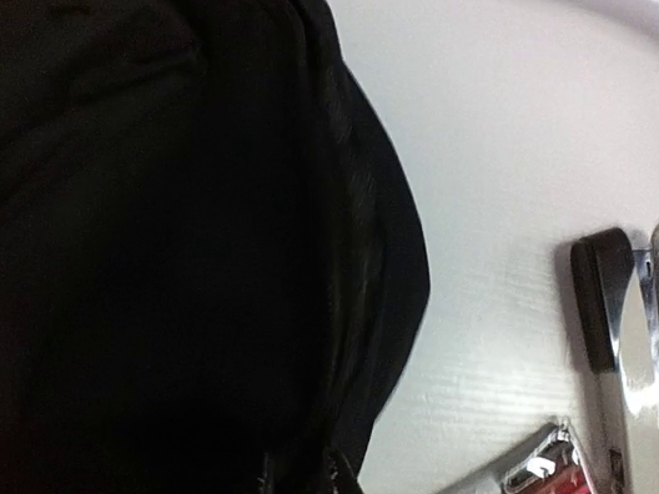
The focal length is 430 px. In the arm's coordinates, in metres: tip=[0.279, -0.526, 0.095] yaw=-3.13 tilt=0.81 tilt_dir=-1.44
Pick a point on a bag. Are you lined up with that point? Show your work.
Bag: pixel (171, 270)
Where the gripper would land, going straight down: (329, 436)
Error right in the image ~ -0.068 m
Error up in the image ~ 0.073 m
Image right, in the arm's axes = (cos(yaw), sin(yaw)) = (cos(-3.13), sin(-3.13)) = (-1.000, -0.012)
Image up, in the arm's axes = (-sin(yaw), cos(yaw)) = (0.012, -1.000)
Move = error right * image right + error up * image up = -0.068 * (-1.000, -0.012) + 0.073 * (0.012, -1.000) = (0.069, -0.072) m
Target = tip + move = (0.279, -0.526) + (0.069, -0.072) = (0.348, -0.598) m
Length of the move = sqrt(0.069**2 + (-0.072)**2) = 0.100 m
Lined up (within 0.02 m)? 0.100 >= 0.02, so no
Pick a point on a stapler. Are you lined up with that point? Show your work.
Stapler: pixel (640, 298)
Where the gripper would land, going straight down: (329, 436)
Error right in the image ~ 0.144 m
Error up in the image ~ 0.046 m
Image right, in the arm's axes = (cos(yaw), sin(yaw)) = (cos(-3.13), sin(-3.13)) = (-1.000, -0.012)
Image up, in the arm's axes = (-sin(yaw), cos(yaw)) = (0.012, -1.000)
Move = error right * image right + error up * image up = 0.144 * (-1.000, -0.012) + 0.046 * (0.012, -1.000) = (-0.143, -0.048) m
Target = tip + move = (0.279, -0.526) + (-0.143, -0.048) = (0.136, -0.574) m
Length of the move = sqrt((-0.143)**2 + (-0.048)**2) = 0.151 m
Lined up (within 0.02 m)? 0.151 >= 0.02, so no
